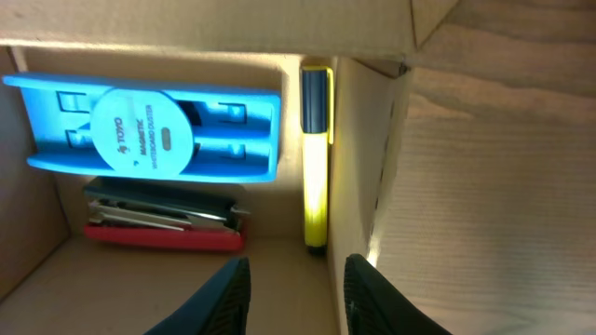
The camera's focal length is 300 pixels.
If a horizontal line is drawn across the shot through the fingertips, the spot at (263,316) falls below it.
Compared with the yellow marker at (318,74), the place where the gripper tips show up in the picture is lower.
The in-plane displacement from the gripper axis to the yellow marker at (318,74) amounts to 1.1 centimeters to the right and 5.0 centimeters up.
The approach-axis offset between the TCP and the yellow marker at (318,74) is 8.6 centimeters.
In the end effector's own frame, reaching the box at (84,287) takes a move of 12.2 centimeters to the left, 6.4 centimeters down and 5.5 centimeters forward.
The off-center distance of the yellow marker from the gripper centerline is 1.1 centimeters to the right.
